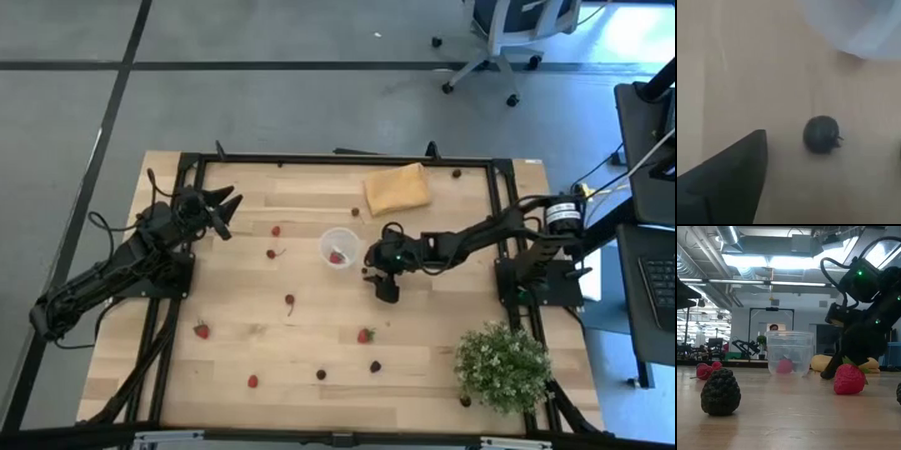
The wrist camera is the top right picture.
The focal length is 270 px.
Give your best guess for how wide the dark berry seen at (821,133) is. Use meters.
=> 0.015 m
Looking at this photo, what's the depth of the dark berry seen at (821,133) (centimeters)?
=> 10.9 cm
